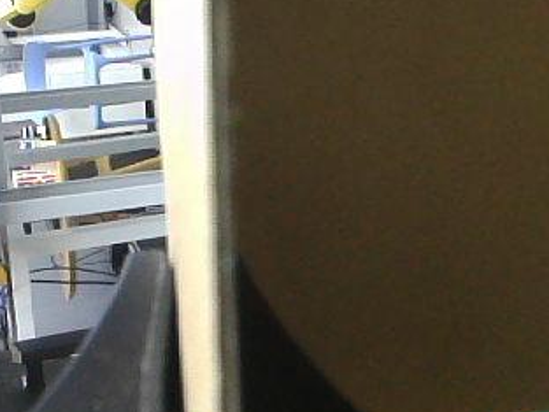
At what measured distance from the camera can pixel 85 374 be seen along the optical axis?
0.086 meters

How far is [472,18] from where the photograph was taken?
0.094 meters

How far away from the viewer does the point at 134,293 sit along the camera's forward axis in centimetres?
10.2

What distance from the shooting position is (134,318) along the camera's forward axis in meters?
0.097

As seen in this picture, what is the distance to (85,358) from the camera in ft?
0.292

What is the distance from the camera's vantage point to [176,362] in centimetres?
9.7

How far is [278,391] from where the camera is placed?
0.084m

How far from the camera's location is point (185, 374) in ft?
0.320
